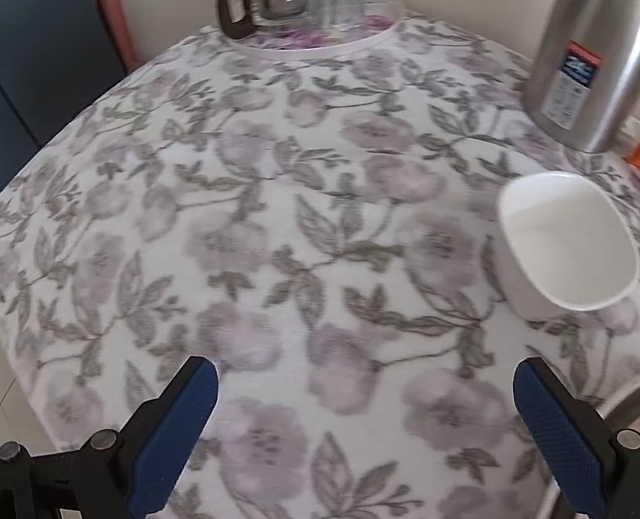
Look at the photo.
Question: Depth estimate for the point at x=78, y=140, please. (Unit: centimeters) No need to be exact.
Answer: 40 centimeters

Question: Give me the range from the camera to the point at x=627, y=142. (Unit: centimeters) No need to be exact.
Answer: 33 centimeters

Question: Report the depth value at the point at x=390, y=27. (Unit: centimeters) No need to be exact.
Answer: 43 centimeters

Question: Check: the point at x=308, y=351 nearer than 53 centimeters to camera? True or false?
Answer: true

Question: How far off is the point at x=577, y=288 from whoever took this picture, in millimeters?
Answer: 256 millimeters

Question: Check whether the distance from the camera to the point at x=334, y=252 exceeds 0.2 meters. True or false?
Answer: true

